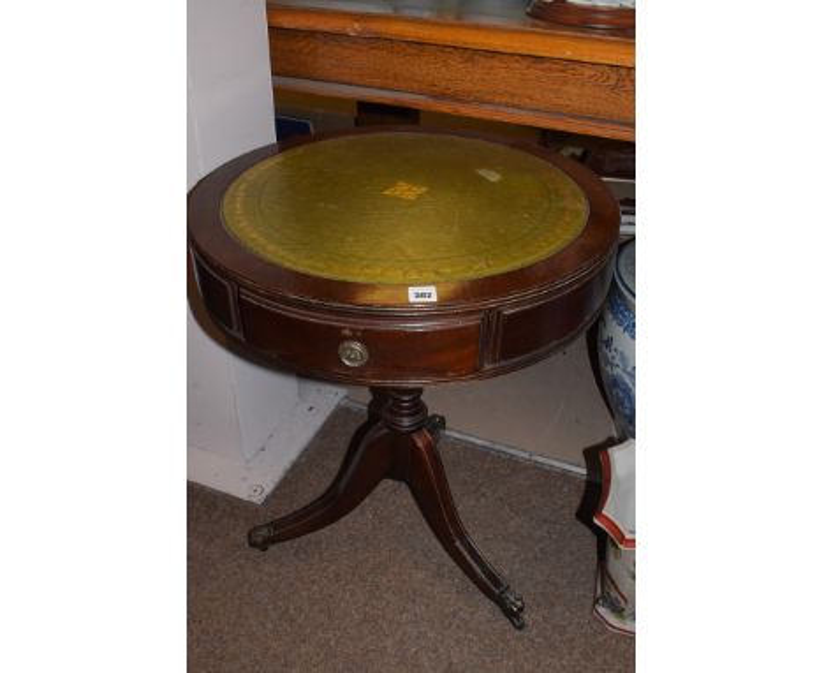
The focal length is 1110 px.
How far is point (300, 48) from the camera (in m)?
1.898
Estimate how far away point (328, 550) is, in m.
2.018
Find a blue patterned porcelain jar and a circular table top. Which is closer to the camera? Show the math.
Blue patterned porcelain jar: pixel (620, 342), depth: about 190.8 cm
Circular table top: pixel (400, 219), depth: about 150.9 cm
Compare the depths: 150.9 < 190.8
Closer: circular table top
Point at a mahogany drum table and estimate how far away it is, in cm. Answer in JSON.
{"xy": [400, 289], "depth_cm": 136.5}
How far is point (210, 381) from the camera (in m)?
2.037
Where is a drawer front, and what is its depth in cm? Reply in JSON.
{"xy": [361, 346], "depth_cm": 138.4}
